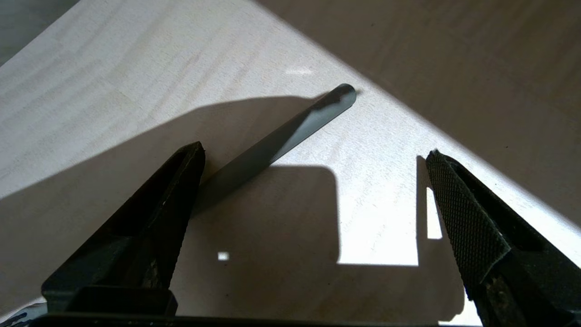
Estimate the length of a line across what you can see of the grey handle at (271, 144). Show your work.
Real span ≈ 1.2 cm
Opposite edges: (265, 136), (280, 157)
Span in pixels = √((280 − 265)² + (157 − 136)²) = 26 px
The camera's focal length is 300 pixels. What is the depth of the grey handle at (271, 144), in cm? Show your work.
Depth = focal length × real span / span in pixels = 300 × 1.2 / 26 = 13.8 cm
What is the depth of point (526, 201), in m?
0.136
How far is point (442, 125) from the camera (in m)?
0.143
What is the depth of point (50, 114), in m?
0.136
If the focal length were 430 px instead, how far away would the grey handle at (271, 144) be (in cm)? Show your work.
Depth = focal length × real span / span in pixels = 430 × 1.2 / 26 = 19.8 cm
